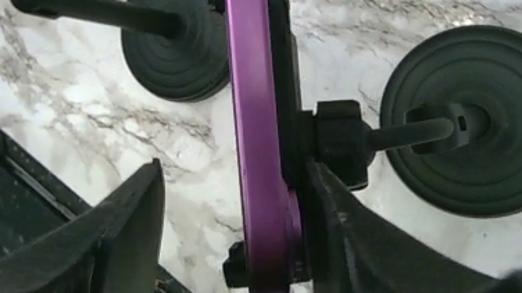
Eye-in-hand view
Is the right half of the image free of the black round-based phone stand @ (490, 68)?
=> no
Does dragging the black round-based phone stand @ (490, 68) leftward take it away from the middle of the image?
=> no
